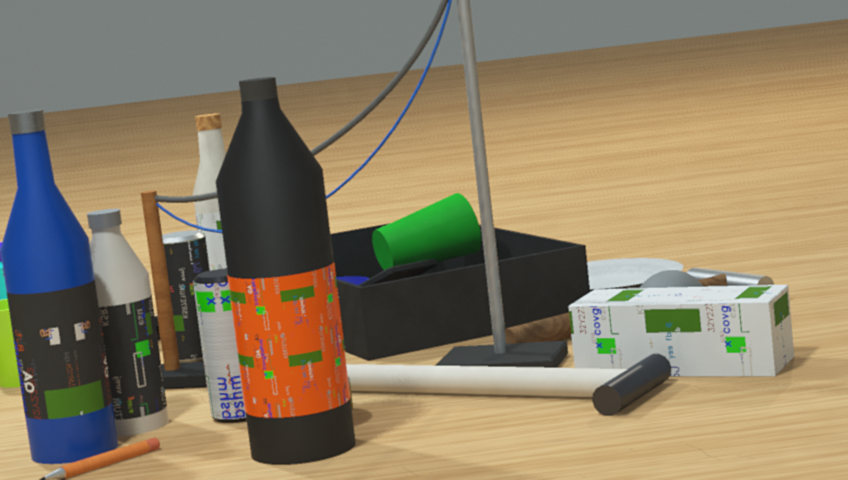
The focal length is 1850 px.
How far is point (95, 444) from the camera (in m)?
1.597
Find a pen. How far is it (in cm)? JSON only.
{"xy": [104, 459], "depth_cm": 156.0}
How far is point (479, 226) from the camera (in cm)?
210.4
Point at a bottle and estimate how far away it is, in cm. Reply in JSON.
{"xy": [283, 287], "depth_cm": 148.1}
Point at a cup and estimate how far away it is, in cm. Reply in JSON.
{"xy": [429, 234], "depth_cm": 208.7}
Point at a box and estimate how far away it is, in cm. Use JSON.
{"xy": [686, 329], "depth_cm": 163.8}
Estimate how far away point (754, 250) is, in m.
2.226
